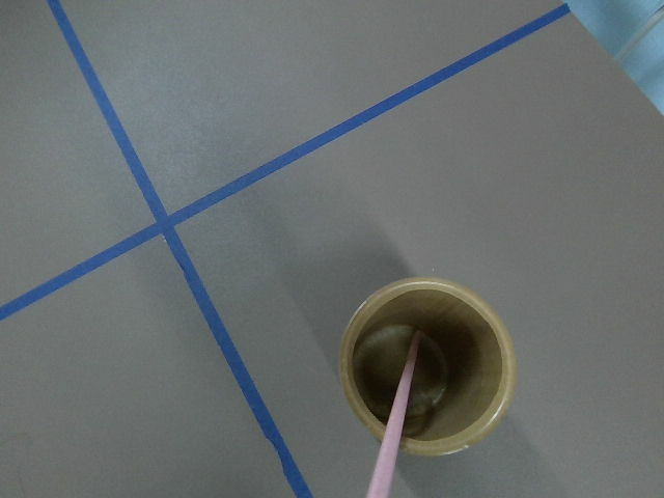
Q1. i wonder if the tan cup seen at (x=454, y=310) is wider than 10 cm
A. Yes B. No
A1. B

